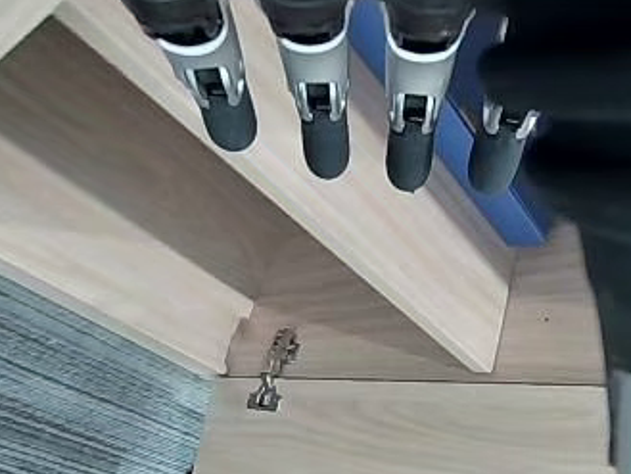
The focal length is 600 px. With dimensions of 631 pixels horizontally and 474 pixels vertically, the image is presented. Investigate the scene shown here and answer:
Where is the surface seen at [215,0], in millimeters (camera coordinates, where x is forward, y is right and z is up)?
(123, -18, 43)

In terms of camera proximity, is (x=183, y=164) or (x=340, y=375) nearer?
(x=340, y=375)

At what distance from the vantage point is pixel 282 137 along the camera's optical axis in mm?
390

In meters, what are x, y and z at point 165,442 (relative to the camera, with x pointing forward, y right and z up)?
(0.780, -0.196, -0.270)

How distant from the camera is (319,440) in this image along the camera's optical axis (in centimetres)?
60.6

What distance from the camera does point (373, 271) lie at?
43.5cm

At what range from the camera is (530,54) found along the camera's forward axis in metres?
0.062

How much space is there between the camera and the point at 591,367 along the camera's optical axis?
461 mm

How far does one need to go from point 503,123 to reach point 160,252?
621 mm

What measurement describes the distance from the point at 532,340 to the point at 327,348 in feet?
0.756

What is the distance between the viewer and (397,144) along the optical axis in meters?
0.181

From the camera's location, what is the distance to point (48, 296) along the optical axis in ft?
2.223

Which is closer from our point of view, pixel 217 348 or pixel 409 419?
pixel 409 419

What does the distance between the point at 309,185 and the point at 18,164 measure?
369 millimetres

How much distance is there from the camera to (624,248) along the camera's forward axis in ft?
0.198

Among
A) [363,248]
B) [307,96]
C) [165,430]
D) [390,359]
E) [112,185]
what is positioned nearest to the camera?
[307,96]

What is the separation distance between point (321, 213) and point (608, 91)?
350mm

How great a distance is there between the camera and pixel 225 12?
0.435 ft

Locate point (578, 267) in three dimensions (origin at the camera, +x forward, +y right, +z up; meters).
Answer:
(0.513, 0.230, -0.026)

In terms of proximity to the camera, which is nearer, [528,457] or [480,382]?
[528,457]

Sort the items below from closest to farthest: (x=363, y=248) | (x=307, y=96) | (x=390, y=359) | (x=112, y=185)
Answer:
1. (x=307, y=96)
2. (x=363, y=248)
3. (x=390, y=359)
4. (x=112, y=185)

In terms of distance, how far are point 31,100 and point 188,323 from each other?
281 millimetres

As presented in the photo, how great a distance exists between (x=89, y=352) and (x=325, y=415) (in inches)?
11.91
